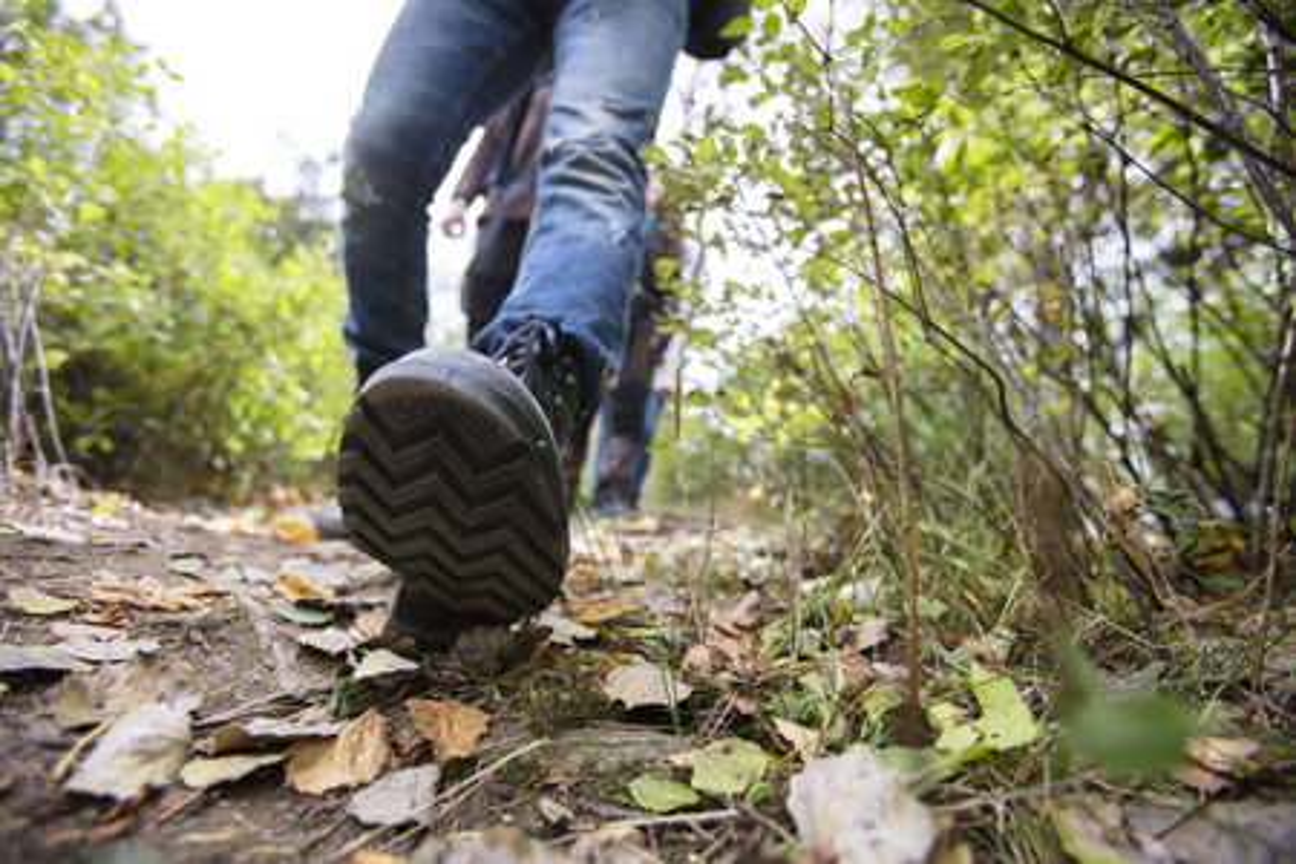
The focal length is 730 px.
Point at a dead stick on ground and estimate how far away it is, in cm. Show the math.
Location: (482, 776)
Opposite edges: (433, 816), (548, 741)
Apparent span = sqrt((548 - 433)^2 + (816 - 741)^2) = 137 px
Actual span ≈ 6.4 cm
Depth = focal length * actual span / apparent span = 730 * 6.4 / 137 = 34.1 cm
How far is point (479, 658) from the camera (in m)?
0.467
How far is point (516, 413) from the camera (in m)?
0.413
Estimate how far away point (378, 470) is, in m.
0.425
